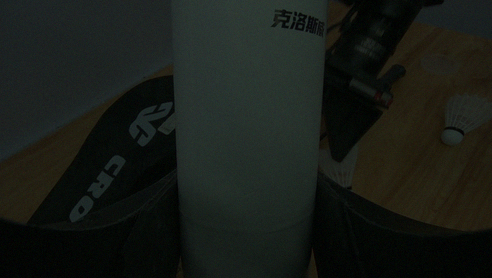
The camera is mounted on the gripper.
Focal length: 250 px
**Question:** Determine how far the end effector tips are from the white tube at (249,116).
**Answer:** 7.1 centimeters

